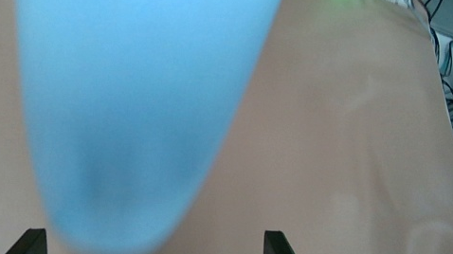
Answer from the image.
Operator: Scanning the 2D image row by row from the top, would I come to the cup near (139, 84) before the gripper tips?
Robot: yes
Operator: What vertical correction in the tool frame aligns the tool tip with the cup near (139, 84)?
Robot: 0.065 m up
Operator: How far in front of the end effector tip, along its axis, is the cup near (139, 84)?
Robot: approximately 0.052 m
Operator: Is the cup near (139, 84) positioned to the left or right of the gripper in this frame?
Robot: left
